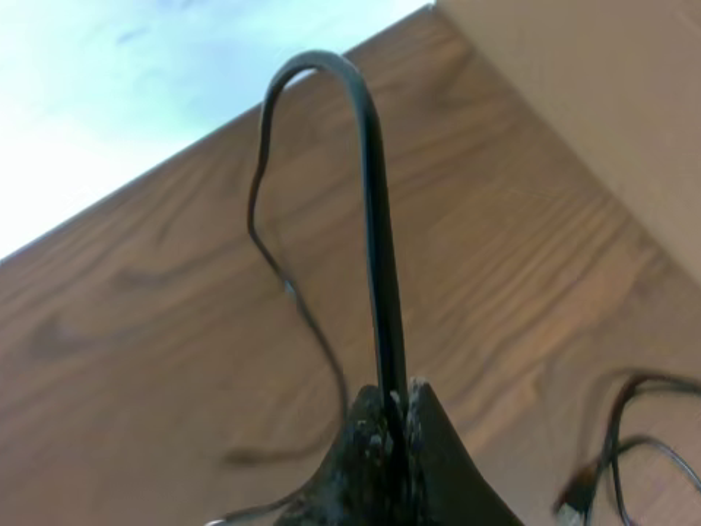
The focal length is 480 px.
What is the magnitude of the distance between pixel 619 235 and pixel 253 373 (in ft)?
1.101

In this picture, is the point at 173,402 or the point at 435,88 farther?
the point at 435,88

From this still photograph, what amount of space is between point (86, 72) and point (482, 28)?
332 millimetres

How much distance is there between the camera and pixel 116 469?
36.1cm

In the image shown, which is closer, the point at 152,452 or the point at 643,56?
the point at 643,56

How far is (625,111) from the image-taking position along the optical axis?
350 mm

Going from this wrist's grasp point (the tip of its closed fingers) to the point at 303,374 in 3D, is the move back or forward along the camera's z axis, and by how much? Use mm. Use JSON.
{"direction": "forward", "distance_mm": 283}

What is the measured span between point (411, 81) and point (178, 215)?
247 mm

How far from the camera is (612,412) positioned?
36.4cm

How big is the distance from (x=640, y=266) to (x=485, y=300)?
144mm

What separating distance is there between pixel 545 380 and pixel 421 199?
0.604ft

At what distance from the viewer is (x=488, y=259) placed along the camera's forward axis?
0.401 meters

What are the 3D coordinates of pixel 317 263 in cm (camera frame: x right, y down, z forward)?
(-2.7, 0.1, 40.2)

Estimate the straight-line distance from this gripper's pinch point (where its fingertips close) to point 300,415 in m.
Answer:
0.290

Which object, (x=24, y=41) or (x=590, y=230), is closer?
(x=24, y=41)

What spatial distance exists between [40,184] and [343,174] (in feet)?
0.756

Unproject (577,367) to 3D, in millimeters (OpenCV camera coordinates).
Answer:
(186, 86, 374)

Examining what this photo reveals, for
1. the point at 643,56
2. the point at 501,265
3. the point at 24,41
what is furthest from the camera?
the point at 501,265

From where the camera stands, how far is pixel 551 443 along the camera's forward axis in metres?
0.359

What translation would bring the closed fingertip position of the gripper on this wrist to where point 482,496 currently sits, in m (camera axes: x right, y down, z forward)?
(0.009, -0.006, -0.038)

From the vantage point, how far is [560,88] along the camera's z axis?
1.296 feet

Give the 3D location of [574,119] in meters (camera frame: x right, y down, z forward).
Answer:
(0.198, -0.127, 0.402)

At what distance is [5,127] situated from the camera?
0.307 meters

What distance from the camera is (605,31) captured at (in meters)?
0.323

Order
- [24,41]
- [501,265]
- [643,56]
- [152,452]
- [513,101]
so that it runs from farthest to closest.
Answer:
1. [513,101]
2. [501,265]
3. [152,452]
4. [643,56]
5. [24,41]

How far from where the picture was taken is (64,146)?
0.347 m

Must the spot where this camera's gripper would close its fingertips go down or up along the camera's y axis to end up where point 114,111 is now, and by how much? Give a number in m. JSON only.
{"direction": "up", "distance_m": 0.143}
